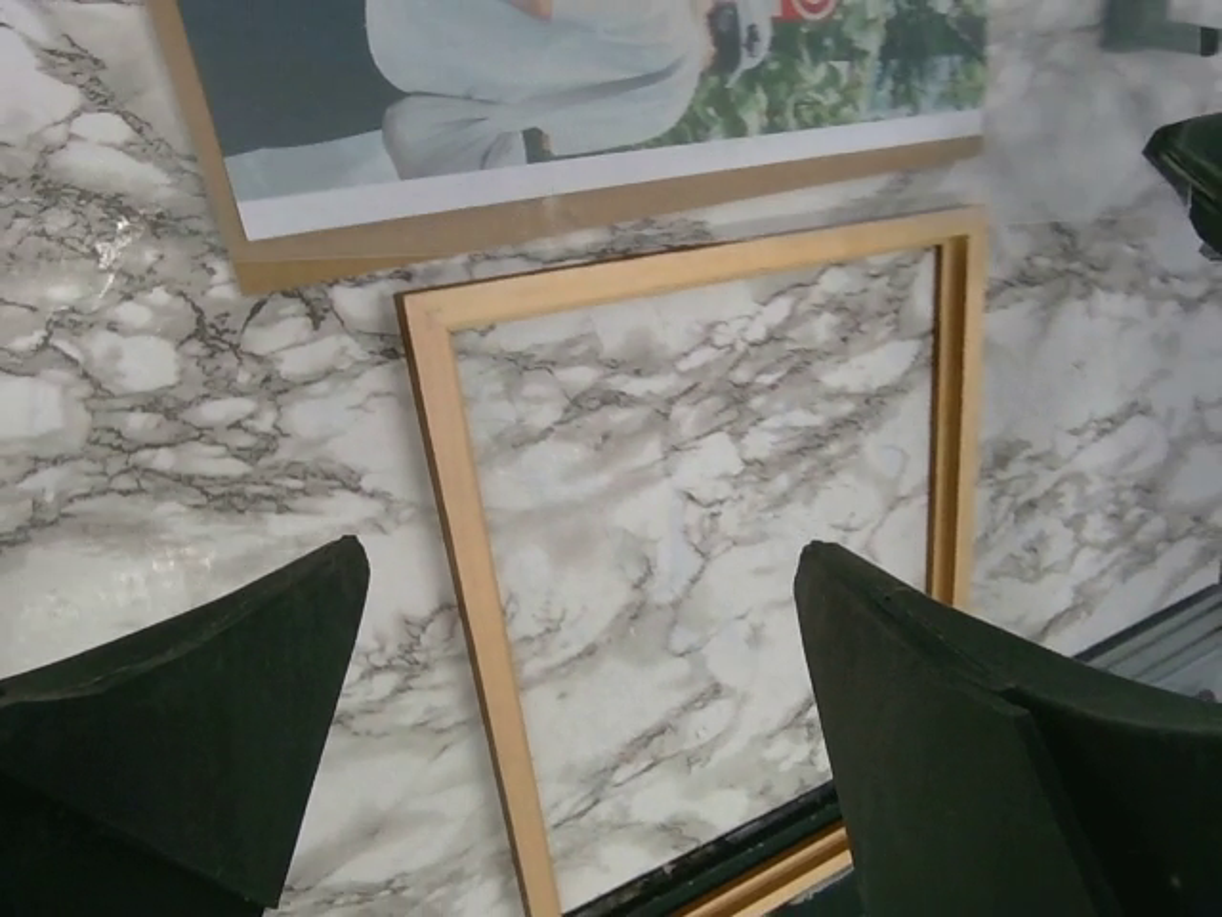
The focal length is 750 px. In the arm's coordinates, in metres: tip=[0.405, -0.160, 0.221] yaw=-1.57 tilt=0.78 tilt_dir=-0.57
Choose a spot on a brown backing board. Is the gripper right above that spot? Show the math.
Brown backing board: at (270, 266)
Where the gripper would land: (384, 413)
Gap right in the picture ≈ -0.040 m
Gap up in the picture ≈ 0.062 m
Picture right, in the arm's axes = (cos(yaw), sin(yaw)) = (cos(-1.57), sin(-1.57)) = (0.001, -1.000)
Picture up, in the arm's axes = (-sin(yaw), cos(yaw)) = (1.000, 0.001)
Move = gap right * picture right + gap up * picture up = -0.040 * (0.001, -1.000) + 0.062 * (1.000, 0.001) = (0.062, 0.040) m
New position = tip + move = (0.405, -0.160) + (0.062, 0.040) = (0.467, -0.120) m
Length of the move = sqrt(0.062^2 + 0.040^2) = 0.074 m
Lined up (within 0.02 m)? 0.074 >= 0.02, so no
